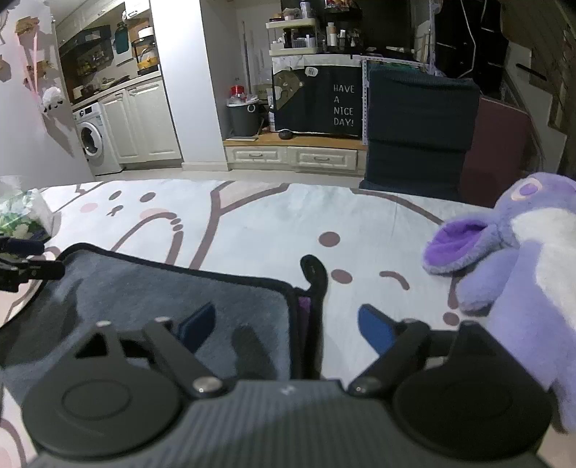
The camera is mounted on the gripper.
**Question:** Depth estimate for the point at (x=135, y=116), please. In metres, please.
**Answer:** About 2.00 m from the camera.

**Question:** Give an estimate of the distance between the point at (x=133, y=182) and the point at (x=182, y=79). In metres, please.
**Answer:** About 1.77 m, straight-line.

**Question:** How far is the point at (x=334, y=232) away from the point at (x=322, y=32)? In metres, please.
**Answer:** Close to 1.80 m.

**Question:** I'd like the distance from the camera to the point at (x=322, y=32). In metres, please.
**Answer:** Maybe 1.43 m.

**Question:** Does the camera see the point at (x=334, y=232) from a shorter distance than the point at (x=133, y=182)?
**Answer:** Yep.

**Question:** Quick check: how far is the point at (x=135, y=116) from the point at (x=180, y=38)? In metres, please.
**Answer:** ~0.88 m

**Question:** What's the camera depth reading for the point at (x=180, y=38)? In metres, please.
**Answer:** 1.46 m or so.

